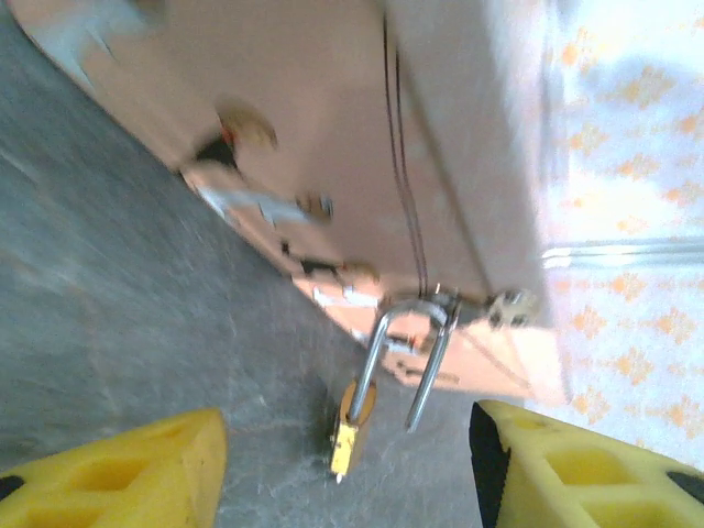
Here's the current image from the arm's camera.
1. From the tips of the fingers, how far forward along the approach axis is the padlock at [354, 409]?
48 mm
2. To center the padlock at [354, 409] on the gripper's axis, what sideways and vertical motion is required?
right: 1 mm, down: 42 mm
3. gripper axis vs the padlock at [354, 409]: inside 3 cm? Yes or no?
no
